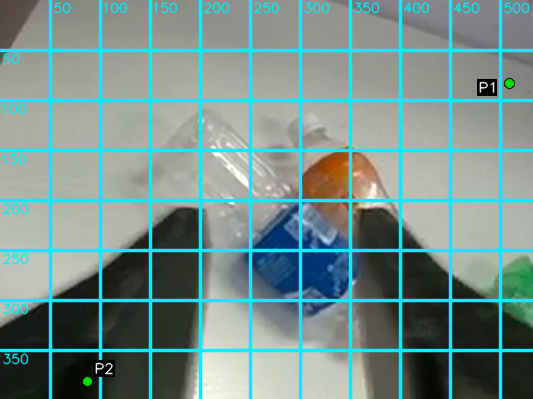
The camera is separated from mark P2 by 8.1 centimetres.
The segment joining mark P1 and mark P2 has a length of 96.9 centimetres.
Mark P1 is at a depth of 98.1 centimetres.
